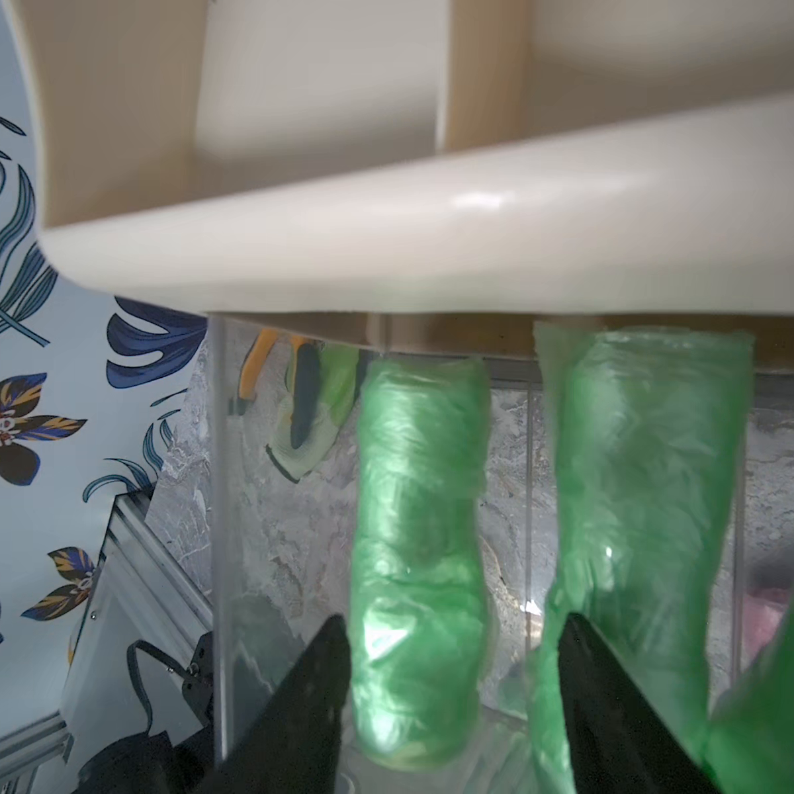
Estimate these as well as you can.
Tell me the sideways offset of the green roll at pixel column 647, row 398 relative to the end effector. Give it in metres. Close to 0.037 m to the right.
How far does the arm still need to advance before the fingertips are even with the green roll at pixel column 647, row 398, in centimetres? Approx. 1.6 cm.
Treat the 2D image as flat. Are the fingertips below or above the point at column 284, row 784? In the 2D image, the fingertips are above the point at column 284, row 784.
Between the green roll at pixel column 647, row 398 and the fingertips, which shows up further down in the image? The fingertips are further down in the image.
